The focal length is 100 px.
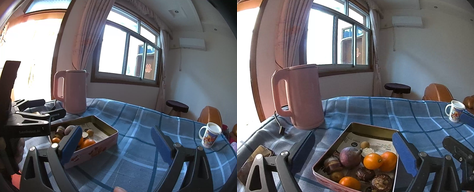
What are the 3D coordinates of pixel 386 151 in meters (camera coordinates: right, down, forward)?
(0.084, 0.149, 0.239)

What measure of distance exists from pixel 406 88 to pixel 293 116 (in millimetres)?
2163

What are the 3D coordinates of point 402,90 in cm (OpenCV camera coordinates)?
(101.1, -12.8, 203.9)

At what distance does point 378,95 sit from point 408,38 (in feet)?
5.770

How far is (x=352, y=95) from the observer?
1.945 meters

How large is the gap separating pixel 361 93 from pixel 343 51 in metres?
0.963

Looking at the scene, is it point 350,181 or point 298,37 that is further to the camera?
point 298,37

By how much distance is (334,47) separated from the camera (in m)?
1.427

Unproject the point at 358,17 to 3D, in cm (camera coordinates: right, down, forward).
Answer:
(7.9, -185.5, 188.6)

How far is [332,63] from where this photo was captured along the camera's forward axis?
4.797 feet

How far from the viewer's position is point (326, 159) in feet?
0.565

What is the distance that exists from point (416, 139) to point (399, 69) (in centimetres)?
249.7

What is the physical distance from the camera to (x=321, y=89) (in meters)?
1.285

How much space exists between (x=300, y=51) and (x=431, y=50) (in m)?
2.662

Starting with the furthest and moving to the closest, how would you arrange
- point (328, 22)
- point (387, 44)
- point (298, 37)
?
point (387, 44)
point (328, 22)
point (298, 37)

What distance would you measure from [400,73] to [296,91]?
2609 millimetres

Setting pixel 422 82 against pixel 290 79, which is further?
pixel 422 82

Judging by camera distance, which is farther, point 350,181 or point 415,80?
point 415,80

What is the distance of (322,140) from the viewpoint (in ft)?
0.914

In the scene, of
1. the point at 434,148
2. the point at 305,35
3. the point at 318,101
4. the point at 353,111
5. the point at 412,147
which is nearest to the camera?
the point at 412,147

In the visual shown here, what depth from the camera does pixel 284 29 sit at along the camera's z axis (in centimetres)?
60.7

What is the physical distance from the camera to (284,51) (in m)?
0.688

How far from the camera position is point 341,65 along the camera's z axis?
1.630m
